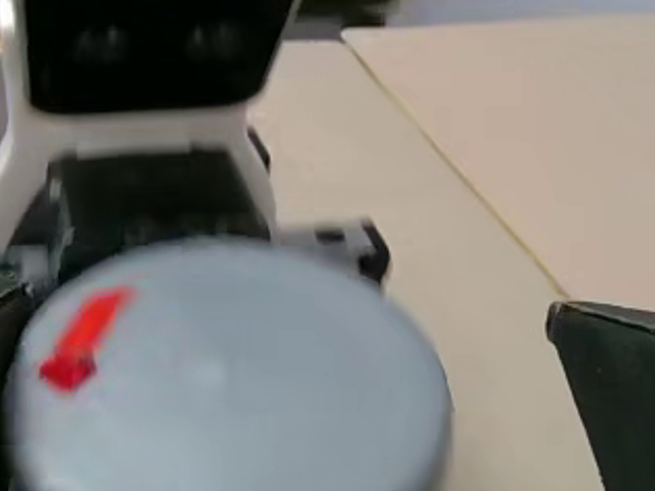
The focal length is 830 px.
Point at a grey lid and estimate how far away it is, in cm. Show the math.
Pixel: (254, 437)
Opposite edges: (11, 416), (450, 416)
Size in the image = 450 − 11 = 439 px
Actual size ≈ 4.4 cm
Distance from the camera = focal length × actual size ÷ size in the image = 830 × 4.4 ÷ 439 = 8.3 cm
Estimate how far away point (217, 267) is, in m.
0.098
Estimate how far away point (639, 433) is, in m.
0.083
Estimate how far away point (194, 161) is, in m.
0.152
